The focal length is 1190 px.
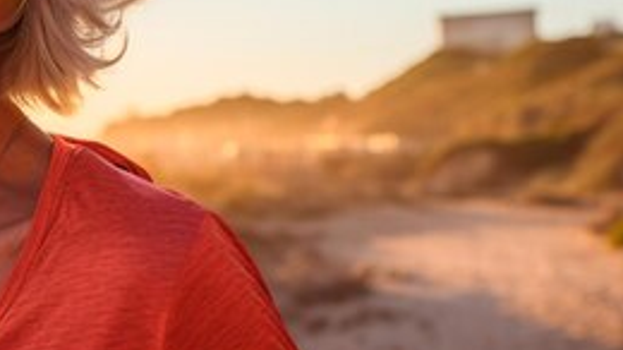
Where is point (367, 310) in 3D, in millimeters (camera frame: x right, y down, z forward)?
(601, 1486, 13455)

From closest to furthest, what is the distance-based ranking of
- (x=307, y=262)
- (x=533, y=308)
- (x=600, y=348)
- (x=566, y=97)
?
(x=600, y=348)
(x=533, y=308)
(x=307, y=262)
(x=566, y=97)

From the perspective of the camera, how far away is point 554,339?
38.6 ft

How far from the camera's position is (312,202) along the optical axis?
26.0 metres

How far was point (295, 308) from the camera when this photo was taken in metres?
13.9

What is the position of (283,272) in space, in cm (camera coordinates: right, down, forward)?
(-38, 131, 1630)

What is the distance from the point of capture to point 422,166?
3375cm

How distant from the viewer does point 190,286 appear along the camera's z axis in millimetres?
1396

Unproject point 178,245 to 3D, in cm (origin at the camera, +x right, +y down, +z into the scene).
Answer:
(-16, 8, 141)

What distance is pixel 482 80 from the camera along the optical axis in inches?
2296

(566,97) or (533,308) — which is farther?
(566,97)

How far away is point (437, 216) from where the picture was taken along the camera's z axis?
79.4 feet

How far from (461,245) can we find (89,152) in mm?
17696

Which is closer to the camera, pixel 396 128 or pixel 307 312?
pixel 307 312

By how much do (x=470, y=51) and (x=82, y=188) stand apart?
248 feet

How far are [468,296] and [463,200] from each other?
14102mm

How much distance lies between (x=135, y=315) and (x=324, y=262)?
1614 cm

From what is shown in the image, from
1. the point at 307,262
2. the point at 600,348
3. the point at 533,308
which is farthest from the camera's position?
the point at 307,262

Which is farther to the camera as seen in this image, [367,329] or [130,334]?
[367,329]

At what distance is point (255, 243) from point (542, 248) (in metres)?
4.34

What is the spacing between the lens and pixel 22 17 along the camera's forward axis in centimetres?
179

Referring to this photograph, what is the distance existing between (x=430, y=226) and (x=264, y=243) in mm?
4253

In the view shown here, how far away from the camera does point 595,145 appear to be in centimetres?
3121
